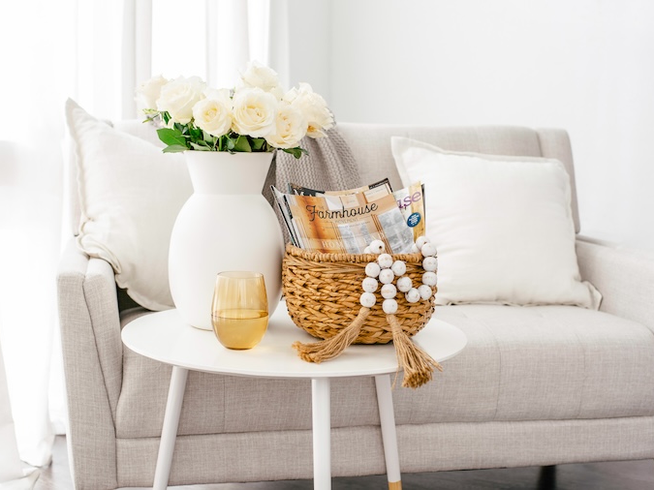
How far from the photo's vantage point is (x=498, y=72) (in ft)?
10.3

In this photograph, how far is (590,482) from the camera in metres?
2.02

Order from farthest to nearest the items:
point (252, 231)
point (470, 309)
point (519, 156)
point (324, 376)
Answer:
1. point (519, 156)
2. point (470, 309)
3. point (252, 231)
4. point (324, 376)

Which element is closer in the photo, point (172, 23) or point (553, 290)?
point (553, 290)

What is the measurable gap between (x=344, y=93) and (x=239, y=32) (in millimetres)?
1033

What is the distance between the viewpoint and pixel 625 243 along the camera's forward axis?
273cm

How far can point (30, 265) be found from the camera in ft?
6.83

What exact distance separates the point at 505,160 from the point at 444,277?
416 mm

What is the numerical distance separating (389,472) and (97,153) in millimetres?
943

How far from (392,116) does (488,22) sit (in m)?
0.65

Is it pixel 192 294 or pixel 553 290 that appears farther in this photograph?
pixel 553 290

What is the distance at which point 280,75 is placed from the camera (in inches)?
130

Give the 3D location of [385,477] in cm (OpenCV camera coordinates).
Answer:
(15, 60, 202)

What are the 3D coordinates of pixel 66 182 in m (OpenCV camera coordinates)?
(-0.76, -0.18, 2.26)

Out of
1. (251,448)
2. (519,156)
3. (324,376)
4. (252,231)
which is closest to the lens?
(324,376)

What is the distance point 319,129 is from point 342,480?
1010 mm

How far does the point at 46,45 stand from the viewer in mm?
2050

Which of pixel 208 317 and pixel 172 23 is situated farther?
pixel 172 23

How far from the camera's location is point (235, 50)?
2.89 metres

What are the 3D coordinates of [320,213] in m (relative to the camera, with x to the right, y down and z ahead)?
(-0.01, -0.05, 1.34)

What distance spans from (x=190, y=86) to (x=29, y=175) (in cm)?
102

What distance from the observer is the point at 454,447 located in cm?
164

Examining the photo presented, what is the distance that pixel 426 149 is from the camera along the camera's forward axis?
2.12 metres
